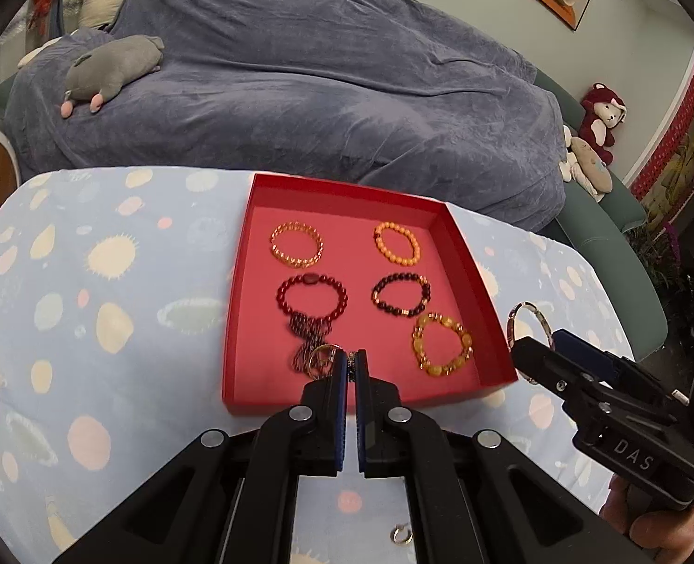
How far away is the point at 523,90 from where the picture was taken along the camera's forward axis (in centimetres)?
94.5

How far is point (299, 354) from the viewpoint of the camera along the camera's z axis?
9.09 inches

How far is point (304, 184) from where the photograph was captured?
1.013ft

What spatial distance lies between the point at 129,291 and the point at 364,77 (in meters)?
1.079

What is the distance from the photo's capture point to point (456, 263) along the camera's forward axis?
1.063ft

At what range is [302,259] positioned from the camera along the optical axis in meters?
0.296

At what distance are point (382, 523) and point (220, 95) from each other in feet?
3.077

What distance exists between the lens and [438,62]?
0.924m

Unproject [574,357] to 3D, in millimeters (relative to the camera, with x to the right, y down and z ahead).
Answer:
(158, 52, 149)

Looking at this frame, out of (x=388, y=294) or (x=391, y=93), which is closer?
(x=388, y=294)

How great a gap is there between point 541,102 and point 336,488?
5.208 ft

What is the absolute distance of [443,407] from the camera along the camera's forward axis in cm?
23.6

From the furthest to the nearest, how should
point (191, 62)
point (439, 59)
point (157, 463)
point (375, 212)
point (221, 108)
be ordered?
1. point (439, 59)
2. point (191, 62)
3. point (221, 108)
4. point (375, 212)
5. point (157, 463)

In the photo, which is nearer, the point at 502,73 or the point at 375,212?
the point at 375,212

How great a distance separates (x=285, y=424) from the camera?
7.3 cm

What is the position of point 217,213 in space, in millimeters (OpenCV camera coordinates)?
(-151, -80, 304)

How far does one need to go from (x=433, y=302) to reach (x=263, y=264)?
18.6cm

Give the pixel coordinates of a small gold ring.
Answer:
[323,361]
